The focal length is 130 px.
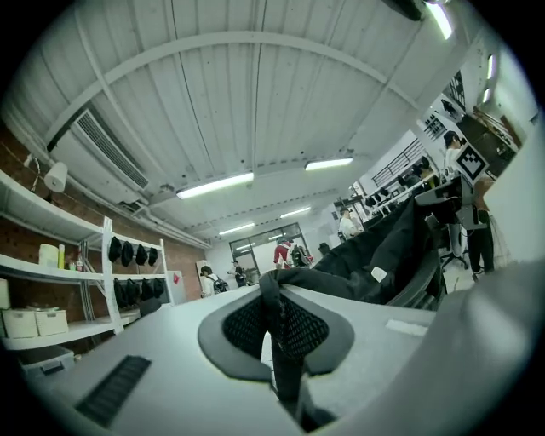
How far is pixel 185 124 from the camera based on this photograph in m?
1.162

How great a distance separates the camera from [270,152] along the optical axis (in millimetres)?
2126

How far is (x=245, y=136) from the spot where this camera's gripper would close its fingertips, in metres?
2.047

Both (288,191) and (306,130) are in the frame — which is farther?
(288,191)

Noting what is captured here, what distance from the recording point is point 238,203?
3491 mm

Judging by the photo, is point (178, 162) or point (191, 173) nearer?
point (178, 162)

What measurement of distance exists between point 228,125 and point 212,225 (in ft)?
10.488

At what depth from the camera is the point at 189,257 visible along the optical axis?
3.760 metres

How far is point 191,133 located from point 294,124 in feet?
4.809

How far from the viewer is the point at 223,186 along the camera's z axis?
1935 millimetres

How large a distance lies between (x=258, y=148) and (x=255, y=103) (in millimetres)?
766

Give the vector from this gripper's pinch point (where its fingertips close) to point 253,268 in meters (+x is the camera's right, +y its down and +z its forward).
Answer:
(-0.699, 1.841, 4.643)

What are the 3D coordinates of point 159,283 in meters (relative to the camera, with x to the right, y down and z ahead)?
(-1.457, 0.834, 1.273)

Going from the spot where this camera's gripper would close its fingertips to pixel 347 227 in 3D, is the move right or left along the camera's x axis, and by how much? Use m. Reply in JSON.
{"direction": "right", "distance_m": 1.596}

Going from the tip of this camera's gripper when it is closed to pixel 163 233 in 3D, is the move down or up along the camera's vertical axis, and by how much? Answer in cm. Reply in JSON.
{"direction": "down", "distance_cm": 29.1}

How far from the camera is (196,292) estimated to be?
329.3 centimetres

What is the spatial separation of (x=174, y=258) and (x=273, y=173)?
330.2cm

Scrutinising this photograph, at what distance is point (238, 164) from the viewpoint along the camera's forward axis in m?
2.167

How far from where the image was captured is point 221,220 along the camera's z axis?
406.1 cm

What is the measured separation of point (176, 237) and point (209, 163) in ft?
7.869

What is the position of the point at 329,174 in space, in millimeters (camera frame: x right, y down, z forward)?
(1726, -1330, 3573)

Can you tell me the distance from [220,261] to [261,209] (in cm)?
262.8

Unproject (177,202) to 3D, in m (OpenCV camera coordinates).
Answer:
(-2.050, -0.375, 2.459)

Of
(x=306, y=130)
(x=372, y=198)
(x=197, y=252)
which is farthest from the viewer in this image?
(x=197, y=252)

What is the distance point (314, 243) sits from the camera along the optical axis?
5.362m

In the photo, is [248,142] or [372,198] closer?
[248,142]

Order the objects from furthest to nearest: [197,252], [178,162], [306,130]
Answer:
[197,252] → [306,130] → [178,162]
